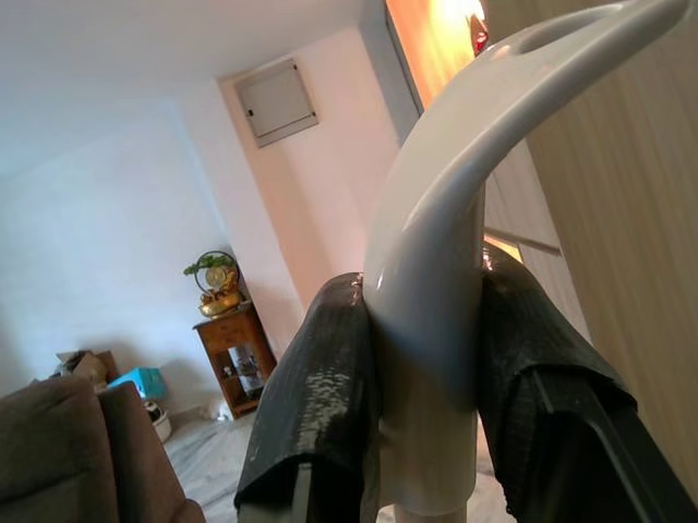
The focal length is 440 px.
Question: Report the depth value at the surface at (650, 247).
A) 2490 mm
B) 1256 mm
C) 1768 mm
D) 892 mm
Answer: D

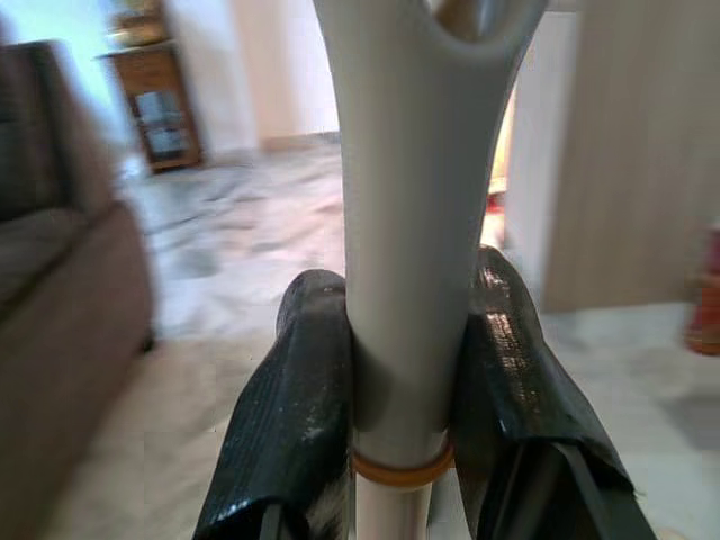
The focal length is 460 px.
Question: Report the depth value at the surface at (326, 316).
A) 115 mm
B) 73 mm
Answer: B

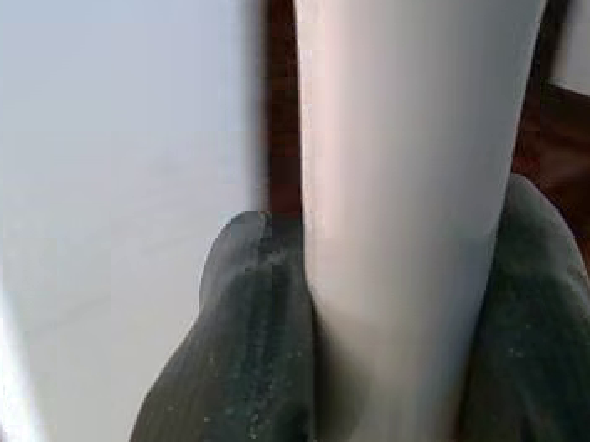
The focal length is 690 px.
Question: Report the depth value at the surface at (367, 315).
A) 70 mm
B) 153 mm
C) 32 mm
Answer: A

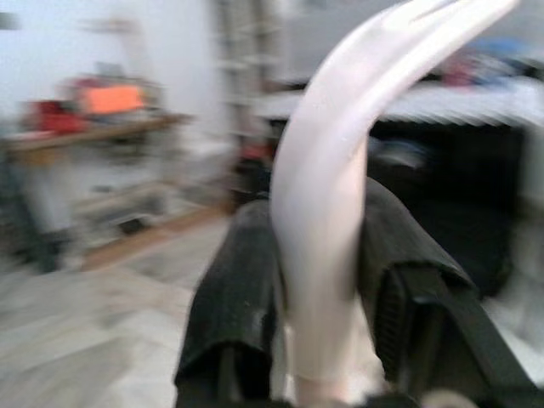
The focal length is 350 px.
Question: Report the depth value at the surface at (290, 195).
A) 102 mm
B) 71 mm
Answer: B

